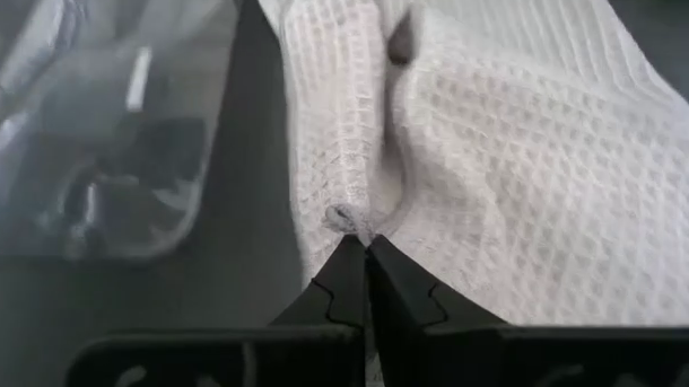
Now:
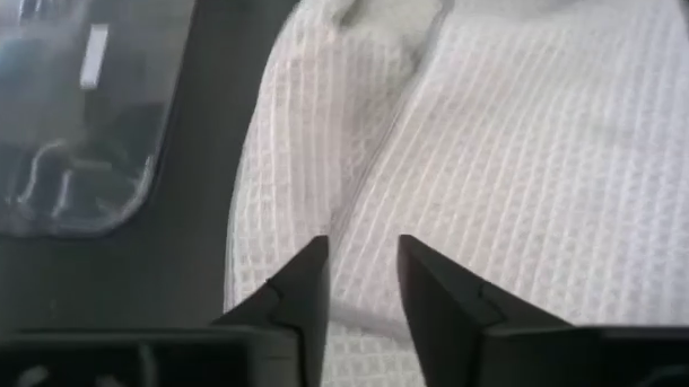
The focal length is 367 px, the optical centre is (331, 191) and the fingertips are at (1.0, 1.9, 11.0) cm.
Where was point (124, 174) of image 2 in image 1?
[171, 194]
